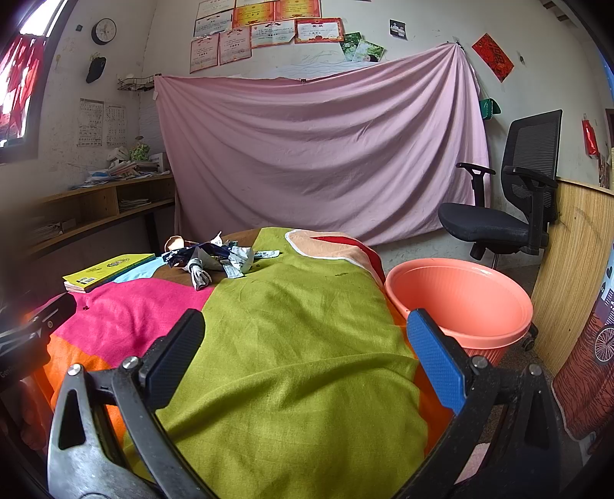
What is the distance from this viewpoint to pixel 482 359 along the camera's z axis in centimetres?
6.1

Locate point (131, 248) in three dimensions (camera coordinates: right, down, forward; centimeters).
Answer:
(-109.9, 2.5, 122.1)

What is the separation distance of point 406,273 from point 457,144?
1.096 metres

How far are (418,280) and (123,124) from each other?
170.9 centimetres

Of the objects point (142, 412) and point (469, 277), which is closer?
point (142, 412)

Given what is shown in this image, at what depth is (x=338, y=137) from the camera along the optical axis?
3.699ft

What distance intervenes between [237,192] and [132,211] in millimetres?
556

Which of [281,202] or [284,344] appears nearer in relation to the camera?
[284,344]

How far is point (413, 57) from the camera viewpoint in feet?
3.056

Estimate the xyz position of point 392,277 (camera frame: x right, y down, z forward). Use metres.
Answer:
(0.154, 0.058, 0.384)

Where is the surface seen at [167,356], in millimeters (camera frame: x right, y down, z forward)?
(-50, 41, 69)

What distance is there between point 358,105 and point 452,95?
23.53 inches

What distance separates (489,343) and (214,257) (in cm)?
40.8

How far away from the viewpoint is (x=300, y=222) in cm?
123.9

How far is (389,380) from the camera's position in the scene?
0.149 meters

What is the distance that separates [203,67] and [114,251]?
1.249 metres

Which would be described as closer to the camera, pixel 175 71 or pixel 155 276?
pixel 155 276

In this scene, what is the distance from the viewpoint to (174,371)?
0.235 feet

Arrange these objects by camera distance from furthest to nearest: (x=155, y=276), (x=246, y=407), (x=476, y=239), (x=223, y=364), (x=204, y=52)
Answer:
(x=204, y=52), (x=476, y=239), (x=155, y=276), (x=223, y=364), (x=246, y=407)

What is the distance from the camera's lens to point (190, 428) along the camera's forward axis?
99 millimetres

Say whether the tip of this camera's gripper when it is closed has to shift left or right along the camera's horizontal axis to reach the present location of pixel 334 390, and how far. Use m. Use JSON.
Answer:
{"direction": "right", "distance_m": 0.020}

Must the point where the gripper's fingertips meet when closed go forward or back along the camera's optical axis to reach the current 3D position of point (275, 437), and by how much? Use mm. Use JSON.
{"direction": "back", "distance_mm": 29}

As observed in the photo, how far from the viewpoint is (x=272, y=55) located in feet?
3.379

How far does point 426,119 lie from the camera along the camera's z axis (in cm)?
104.5

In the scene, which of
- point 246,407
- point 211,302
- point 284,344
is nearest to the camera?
point 246,407

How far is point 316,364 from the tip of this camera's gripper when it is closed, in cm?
4.9

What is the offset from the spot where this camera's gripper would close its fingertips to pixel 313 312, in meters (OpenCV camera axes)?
(0.011, 0.037, 0.118)
